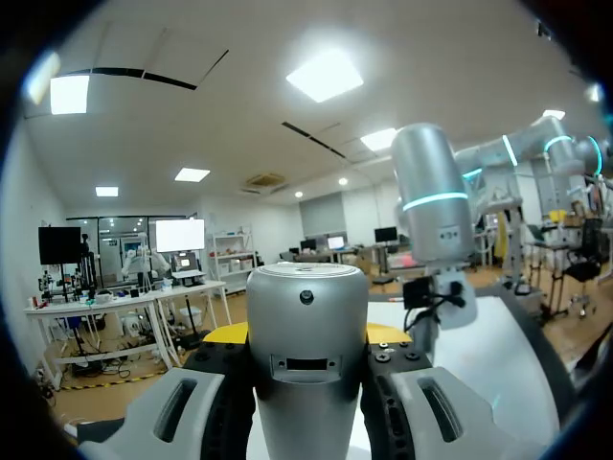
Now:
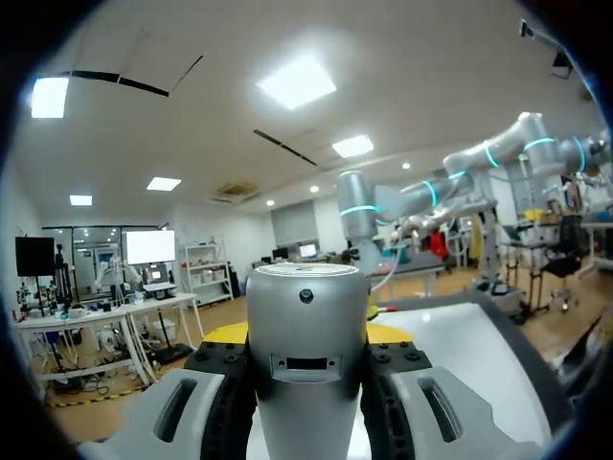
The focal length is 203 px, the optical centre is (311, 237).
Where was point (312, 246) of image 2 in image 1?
[340, 239]
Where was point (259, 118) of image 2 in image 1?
[287, 110]
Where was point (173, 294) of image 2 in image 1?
[202, 282]
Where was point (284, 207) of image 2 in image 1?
[313, 199]
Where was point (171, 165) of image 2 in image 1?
[199, 156]
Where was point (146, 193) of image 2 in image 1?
[174, 183]
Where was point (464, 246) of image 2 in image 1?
[489, 244]
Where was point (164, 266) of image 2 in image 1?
[193, 254]
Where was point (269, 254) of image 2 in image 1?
[297, 245]
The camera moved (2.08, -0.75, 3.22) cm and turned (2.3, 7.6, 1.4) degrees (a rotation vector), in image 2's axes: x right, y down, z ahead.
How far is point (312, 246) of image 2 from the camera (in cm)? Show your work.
In image 1: (340, 239)
Lens distortion: small
Corrected for the turn = (340, 239) rotated by (-2.3, -7.6, -1.4) degrees = (313, 247)
Disparity in x = 313 - 312 = 1 px, too small to triangulate
Estimated depth ≈ 538.0 cm
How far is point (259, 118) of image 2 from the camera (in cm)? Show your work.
In image 1: (287, 110)
Lens distortion: too large to triangulate
Estimated depth ≈ 208.5 cm
